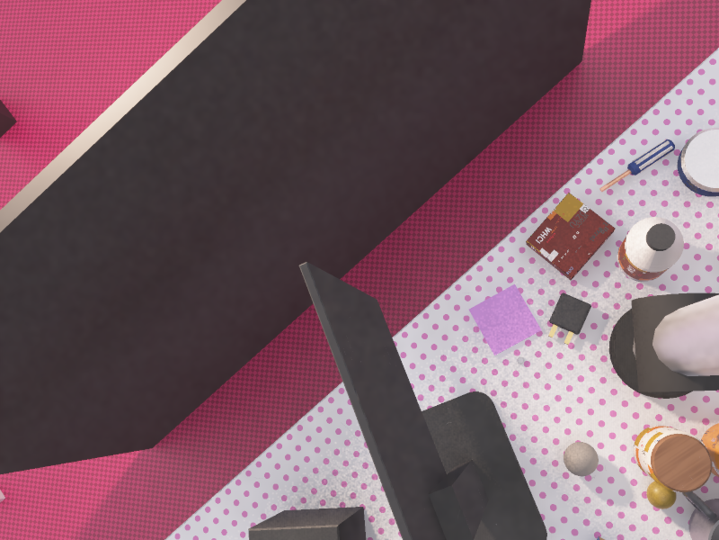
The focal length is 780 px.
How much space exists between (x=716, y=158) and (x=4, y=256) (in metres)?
0.877

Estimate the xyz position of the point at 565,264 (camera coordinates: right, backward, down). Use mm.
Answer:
(272, -1023, -8)

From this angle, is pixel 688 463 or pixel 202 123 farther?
pixel 202 123

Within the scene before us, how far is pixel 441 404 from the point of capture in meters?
1.048

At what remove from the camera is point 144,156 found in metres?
0.913

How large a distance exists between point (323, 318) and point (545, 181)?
4.165ft

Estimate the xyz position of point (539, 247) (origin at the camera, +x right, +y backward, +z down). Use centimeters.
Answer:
(24.0, -103.3, -2.9)

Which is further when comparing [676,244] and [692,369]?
[676,244]

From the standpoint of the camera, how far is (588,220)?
1024 mm

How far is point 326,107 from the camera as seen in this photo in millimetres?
1134

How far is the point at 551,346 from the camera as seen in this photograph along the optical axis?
1.037 m

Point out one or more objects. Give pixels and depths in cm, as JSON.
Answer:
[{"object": "tile", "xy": [504, 319], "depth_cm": 105.0}, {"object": "box", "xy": [570, 236], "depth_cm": 102.6}, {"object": "mug", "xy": [704, 521], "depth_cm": 90.8}, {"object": "plug", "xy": [569, 316], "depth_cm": 101.7}]

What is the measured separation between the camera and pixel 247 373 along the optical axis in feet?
6.296

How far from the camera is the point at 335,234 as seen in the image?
1612mm

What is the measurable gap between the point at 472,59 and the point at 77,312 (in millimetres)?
786

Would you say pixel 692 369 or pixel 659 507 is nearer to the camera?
pixel 692 369

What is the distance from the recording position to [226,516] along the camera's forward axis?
3.612ft

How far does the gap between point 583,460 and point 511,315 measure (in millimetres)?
207
